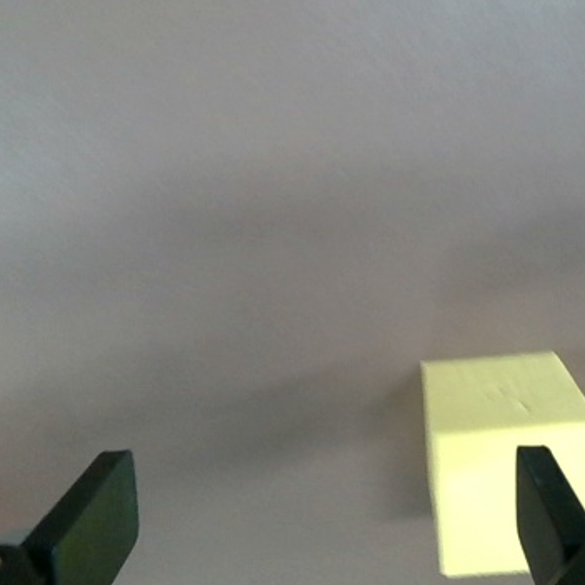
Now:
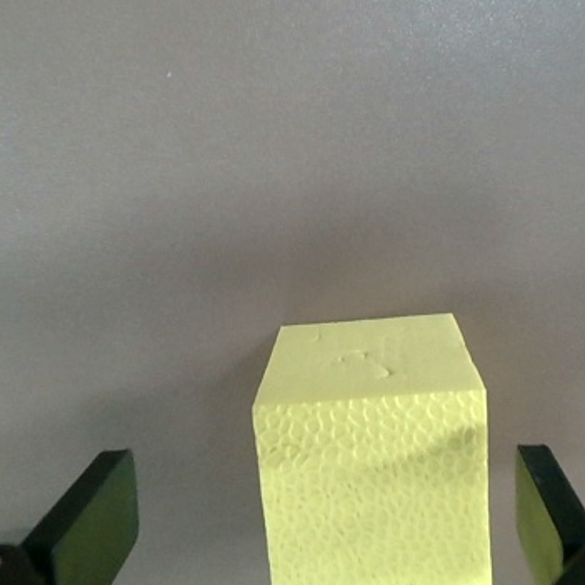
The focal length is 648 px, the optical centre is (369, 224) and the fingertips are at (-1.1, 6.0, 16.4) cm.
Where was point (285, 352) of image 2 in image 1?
[436, 387]
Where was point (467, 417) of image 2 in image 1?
out of view
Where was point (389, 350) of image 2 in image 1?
[517, 387]
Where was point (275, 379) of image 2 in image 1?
[439, 411]
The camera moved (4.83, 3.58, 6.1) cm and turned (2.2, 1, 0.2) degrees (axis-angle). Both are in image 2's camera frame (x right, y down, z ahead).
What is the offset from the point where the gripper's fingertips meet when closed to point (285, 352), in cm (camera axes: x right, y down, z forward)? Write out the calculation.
Same point in image 1: (436, 387)
Lens distortion: small
With the camera's turn undone = (436, 387) rotated by (-2.2, -1, -0.2) degrees = (426, 413)
Parallax in x = 426 - 285 = 141 px
Pixels from centre = 426 - 369 = 57 px
Depth = (focal length * move right - pixels from centre * move ahead) / parallax = (648 * 4.83 - 57 * 6.1) / 141 = (3129.84 - 347.7) / 141 = 2782.14 / 141 = 19.7 cm
Right of the camera = (x - centre x) * depth / focal length = (285 - 369) * 19.7 / 648 = -2.6 cm
Down from the camera = (y - centre y) * depth / focal length = (352 - 224) * 19.7 / 648 = 3.9 cm
Offset = (right, down, depth) - fingertips = (-2.6, 3.9, 19.7) - (-1.1, 6.0, 16.4) = (-1.5, -2.1, 3.3) cm
Would the fingertips close on that exact spot? no
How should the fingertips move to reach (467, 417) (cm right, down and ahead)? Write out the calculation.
Same point in image 1: out of view, so can't triangulate
Depth by eye ~ 16.0 cm
Right of the camera = (x - centre x) * depth / focal length = (467 - 369) * 16.0 / 648 = 2.4 cm
Down from the camera = (y - centre y) * depth / focal length = (417 - 224) * 16.0 / 648 = 4.8 cm
Offset = (right, down, depth) - fingertips = (2.4, 4.8, 16.0) - (-1.1, 6.0, 16.4) = (3.5, -1.2, -0.4) cm
Would the fingertips close on that exact spot? maybe
